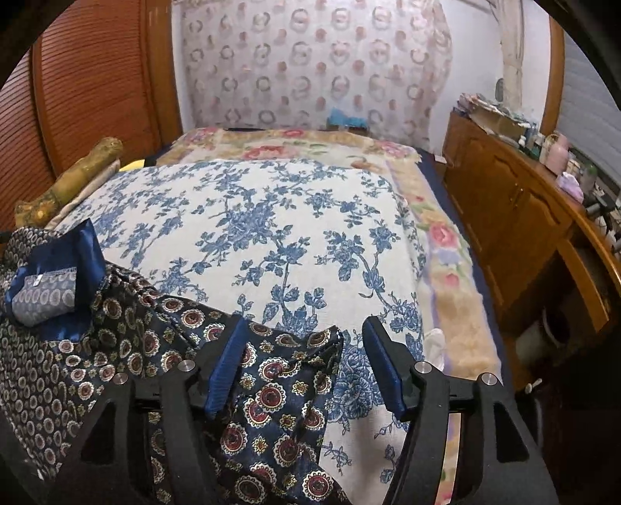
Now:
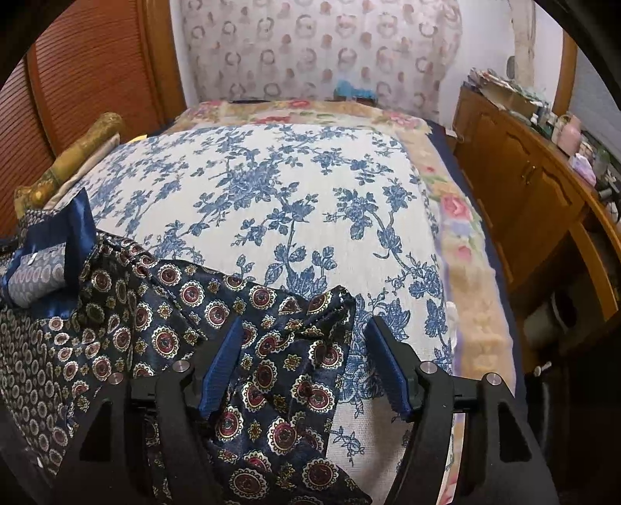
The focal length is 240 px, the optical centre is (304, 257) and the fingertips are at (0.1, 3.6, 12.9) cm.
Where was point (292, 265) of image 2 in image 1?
[286, 304]
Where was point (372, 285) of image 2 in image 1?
[357, 322]
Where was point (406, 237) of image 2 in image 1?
[389, 277]
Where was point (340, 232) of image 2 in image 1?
[330, 274]
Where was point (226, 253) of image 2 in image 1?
[228, 292]
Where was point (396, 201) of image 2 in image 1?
[381, 242]
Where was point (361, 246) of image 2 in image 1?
[348, 286]
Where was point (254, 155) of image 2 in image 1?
[251, 195]
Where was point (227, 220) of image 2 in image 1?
[228, 261]
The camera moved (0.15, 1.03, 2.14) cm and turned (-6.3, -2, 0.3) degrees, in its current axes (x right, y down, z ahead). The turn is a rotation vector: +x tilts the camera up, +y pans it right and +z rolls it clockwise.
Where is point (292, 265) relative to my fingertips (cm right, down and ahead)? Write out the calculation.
Match in image 1: (286, 304)
Lens distortion: too large to triangulate
Depth by eye ≈ 15.4 cm
Right of the camera = (x − centre x) × depth ÷ focal length = (292 − 304) × 15.4 ÷ 240 = -0.8 cm
Down from the camera = (y − centre y) × depth ÷ focal length = (265 − 257) × 15.4 ÷ 240 = 0.5 cm
Offset = (right, down, depth) − fingertips = (-0.8, 0.5, 15.4) − (0.1, 3.6, 12.9) = (-0.9, -3.1, 2.5) cm
Between the fingers? no
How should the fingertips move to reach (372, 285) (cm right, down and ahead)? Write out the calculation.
Match in image 1: (357, 322)
Lens distortion: too large to triangulate
Depth by eye ≈ 14.0 cm
Right of the camera = (x − centre x) × depth ÷ focal length = (372 − 304) × 14.0 ÷ 240 = 4.0 cm
Down from the camera = (y − centre y) × depth ÷ focal length = (285 − 257) × 14.0 ÷ 240 = 1.6 cm
Offset = (right, down, depth) − fingertips = (4.0, 1.6, 14.0) − (0.1, 3.6, 12.9) = (3.9, -2.0, 1.1) cm
Between the fingers? no
